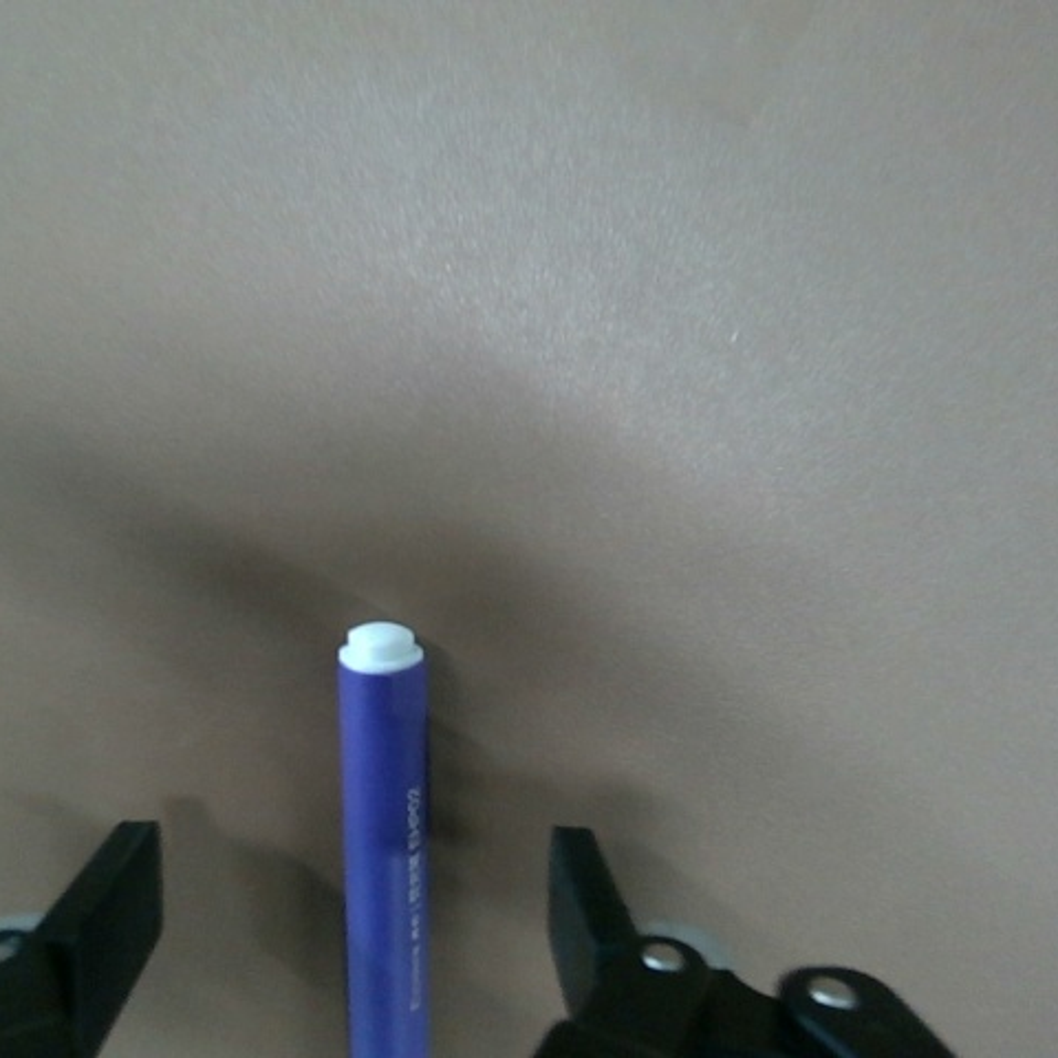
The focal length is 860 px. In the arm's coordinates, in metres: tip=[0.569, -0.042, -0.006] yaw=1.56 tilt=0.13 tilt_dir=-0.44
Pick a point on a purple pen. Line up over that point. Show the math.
Purple pen: pixel (382, 847)
Spot straight below the gripper: (354, 861)
Error right in the picture ≈ 0.007 m
Error up in the picture ≈ 0.011 m
Picture right, in the arm's axes = (cos(yaw), sin(yaw)) = (cos(1.56), sin(1.56)) = (0.011, 1.000)
Picture up, in the arm's axes = (-sin(yaw), cos(yaw)) = (-1.000, 0.011)
Move = error right · picture right + error up · picture up = 0.007 · (0.011, 1.000) + 0.011 · (-1.000, 0.011) = (-0.011, 0.007) m
Goal = tip + move = (0.569, -0.042) + (-0.011, 0.007) = (0.558, -0.035) m
Length of the move = √((-0.011)² + 0.007²) = 0.013 m
Lined up already (within 0.02 m)? 0.013 < 0.02, so yes
